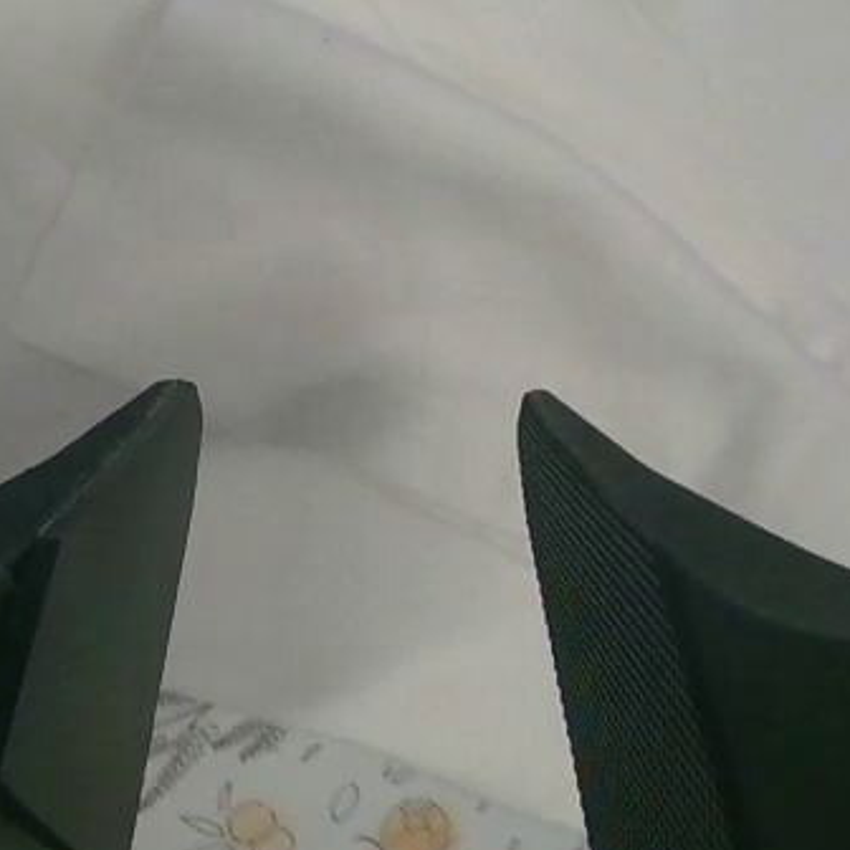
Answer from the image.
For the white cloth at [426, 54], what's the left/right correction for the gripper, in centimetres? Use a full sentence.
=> In the left-right direction, the white cloth at [426, 54] is displaced from the claw by 1.4 cm to the right.
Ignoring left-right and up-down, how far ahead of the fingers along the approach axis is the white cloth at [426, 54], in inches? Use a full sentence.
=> Measured along the approach axis, the fingertips are short of the white cloth at [426, 54] by 3.3 in.
